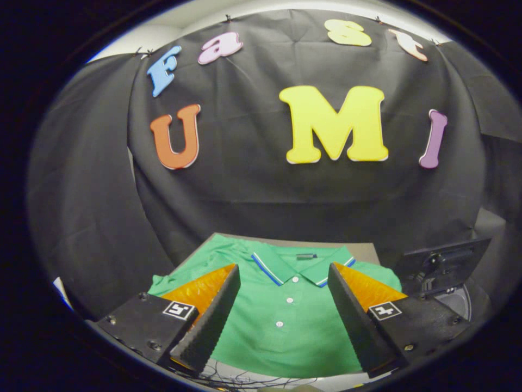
The point at (204, 285) appears at a camera distance of 10 centimeters.
Straight-line distance, the point at (333, 85) to the green polo shirt at (282, 322): 69 centimeters.
Straight-line distance, the point at (257, 183) to the point at (151, 120): 66 centimeters.
